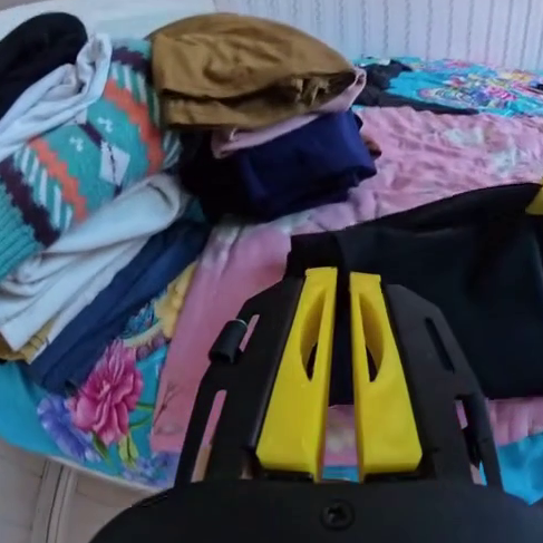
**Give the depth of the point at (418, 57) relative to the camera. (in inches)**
I'd estimate 71.4 inches.

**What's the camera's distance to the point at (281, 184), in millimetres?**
488 millimetres, roughly.

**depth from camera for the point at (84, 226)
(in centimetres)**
Roughly 38.6 centimetres.

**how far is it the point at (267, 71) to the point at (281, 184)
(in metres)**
It comes to 0.172 metres.

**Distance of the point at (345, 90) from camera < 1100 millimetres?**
yep

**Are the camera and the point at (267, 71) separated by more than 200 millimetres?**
yep

